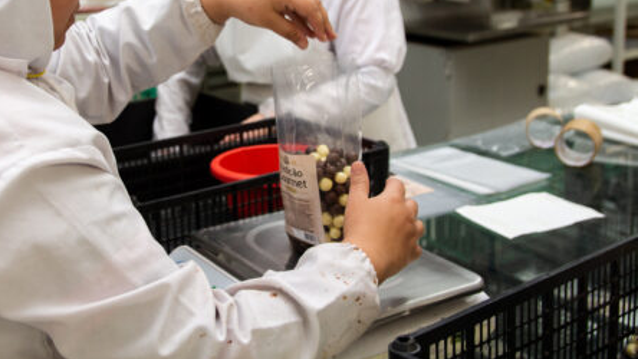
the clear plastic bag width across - 0.12 m.
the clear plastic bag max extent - 0.30 m.
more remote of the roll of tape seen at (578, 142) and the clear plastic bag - The roll of tape.
